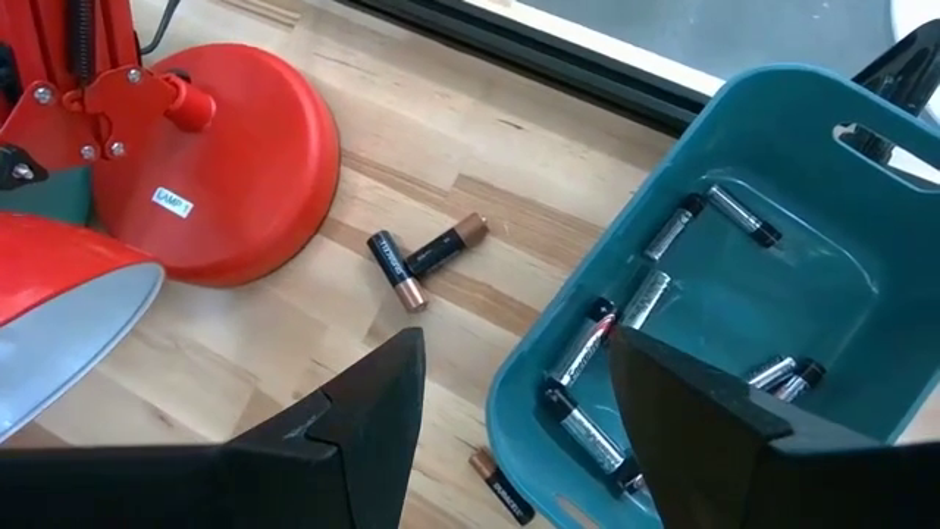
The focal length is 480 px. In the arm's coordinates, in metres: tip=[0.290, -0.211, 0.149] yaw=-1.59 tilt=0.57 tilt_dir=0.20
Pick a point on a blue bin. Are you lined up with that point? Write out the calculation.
Blue bin: pixel (827, 299)
Going straight down, the gripper lands at: (531, 352)
Offset right in the image ≈ 0.155 m
Offset up in the image ≈ 0.029 m
Image right, in the arm's axes = (cos(yaw), sin(yaw)) = (cos(-1.59), sin(-1.59)) = (-0.019, -1.000)
Image up, in the arm's axes = (-sin(yaw), cos(yaw)) = (1.000, -0.019)
Move = offset right · image right + offset up · image up = 0.155 · (-0.019, -1.000) + 0.029 · (1.000, -0.019) = (0.026, -0.156) m
Target = tip + move = (0.290, -0.211) + (0.026, -0.156) = (0.316, -0.367) m
Distance to move = √(0.026² + (-0.156)²) = 0.158 m
Lined up (within 0.02 m)? 0.158 ≥ 0.02, so no
